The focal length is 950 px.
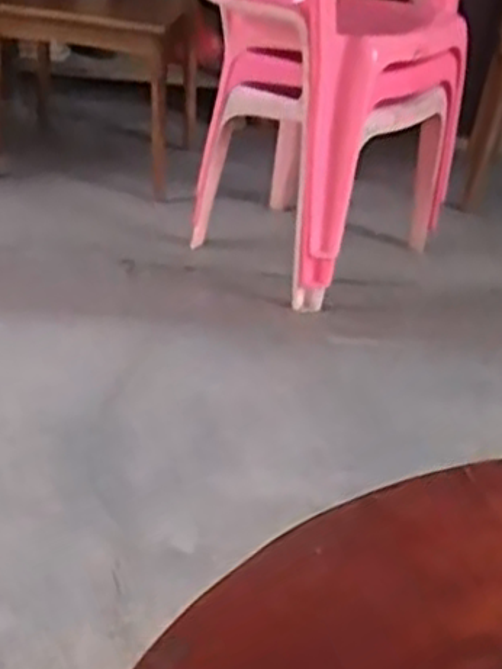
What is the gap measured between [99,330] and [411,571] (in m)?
1.27

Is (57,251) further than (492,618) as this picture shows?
Yes

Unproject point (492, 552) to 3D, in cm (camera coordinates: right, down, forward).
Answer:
(14.4, 13.0, 56.0)

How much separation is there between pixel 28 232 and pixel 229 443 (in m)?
0.73

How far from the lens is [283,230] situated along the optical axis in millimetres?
2069

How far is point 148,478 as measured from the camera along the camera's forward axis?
133.0 centimetres

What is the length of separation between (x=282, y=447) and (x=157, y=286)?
516mm

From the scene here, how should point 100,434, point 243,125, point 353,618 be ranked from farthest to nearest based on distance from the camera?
point 243,125 > point 100,434 > point 353,618

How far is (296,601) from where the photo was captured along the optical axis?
0.50 m

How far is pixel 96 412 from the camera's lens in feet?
5.01

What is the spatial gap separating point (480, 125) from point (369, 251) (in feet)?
1.60

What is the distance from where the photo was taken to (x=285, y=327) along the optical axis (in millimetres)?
1788

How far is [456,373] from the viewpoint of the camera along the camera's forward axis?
1656 mm

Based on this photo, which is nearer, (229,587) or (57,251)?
(229,587)

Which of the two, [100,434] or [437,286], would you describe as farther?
[437,286]

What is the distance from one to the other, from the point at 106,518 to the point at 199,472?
0.15 meters

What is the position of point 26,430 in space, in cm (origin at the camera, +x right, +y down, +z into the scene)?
(-35.7, 15.3, 149.3)

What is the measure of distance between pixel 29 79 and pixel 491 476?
6.775ft

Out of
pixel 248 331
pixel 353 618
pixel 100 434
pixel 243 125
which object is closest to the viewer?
pixel 353 618

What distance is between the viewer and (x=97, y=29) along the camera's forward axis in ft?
6.48

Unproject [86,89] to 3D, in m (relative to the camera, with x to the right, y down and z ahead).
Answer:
(-0.423, -0.627, 2.469)

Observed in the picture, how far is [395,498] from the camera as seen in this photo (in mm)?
594

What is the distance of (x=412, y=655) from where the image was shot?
1.587 ft
